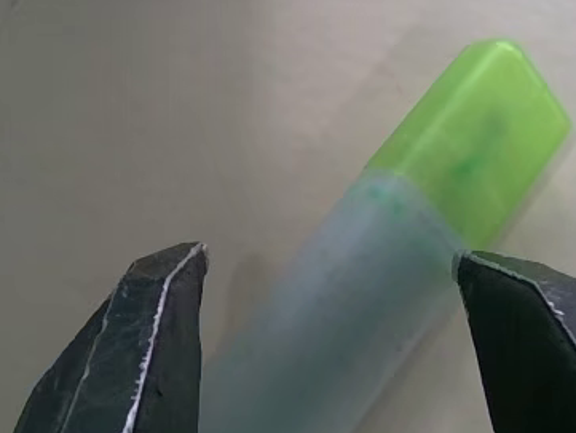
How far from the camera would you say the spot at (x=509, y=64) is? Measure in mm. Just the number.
112
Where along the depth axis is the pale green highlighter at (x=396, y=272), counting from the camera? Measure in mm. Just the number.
110
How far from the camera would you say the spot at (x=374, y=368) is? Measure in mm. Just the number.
110
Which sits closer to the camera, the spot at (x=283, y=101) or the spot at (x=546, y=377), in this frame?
spot at (x=546, y=377)
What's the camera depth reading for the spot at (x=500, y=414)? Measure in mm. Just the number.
84
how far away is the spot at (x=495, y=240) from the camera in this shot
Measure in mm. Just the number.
121
